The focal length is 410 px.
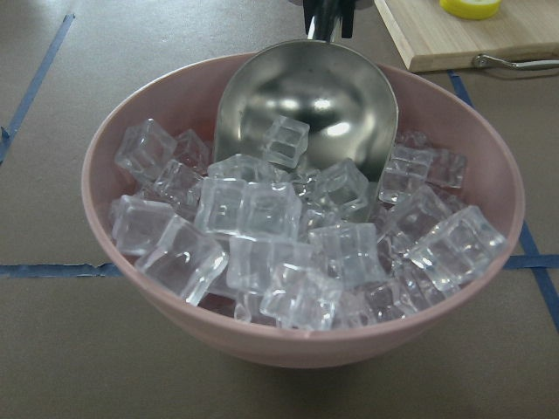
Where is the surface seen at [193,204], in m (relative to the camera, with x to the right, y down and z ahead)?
(-0.045, -0.004, 0.210)

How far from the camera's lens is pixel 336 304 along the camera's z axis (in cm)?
17.2

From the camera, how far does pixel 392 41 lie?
1.392 feet

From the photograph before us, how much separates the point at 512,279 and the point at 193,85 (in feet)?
0.782

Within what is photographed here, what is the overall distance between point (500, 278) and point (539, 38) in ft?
0.895

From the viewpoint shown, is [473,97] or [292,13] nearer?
[473,97]

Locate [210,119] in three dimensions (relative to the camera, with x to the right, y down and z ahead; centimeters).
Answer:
(-4.3, -5.8, 25.5)

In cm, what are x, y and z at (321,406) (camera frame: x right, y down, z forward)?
(2.3, 10.7, 22.3)

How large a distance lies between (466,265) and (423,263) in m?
0.023

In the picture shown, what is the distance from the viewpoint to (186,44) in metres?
0.423

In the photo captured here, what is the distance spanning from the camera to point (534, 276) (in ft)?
0.882

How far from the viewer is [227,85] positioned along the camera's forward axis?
9.00 inches

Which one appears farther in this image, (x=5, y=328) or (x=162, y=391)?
(x=5, y=328)

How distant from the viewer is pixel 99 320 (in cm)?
25.2

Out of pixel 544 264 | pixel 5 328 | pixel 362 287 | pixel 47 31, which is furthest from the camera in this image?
pixel 47 31

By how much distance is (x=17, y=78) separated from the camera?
0.391m

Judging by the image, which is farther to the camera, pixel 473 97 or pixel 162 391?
pixel 473 97

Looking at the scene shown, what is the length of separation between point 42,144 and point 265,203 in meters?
0.245

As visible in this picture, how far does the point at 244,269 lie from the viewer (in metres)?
0.181

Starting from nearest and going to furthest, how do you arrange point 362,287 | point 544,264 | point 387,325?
point 387,325 → point 362,287 → point 544,264

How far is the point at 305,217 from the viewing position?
0.199m

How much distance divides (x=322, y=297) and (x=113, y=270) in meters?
0.162

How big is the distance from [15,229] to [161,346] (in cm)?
14.5
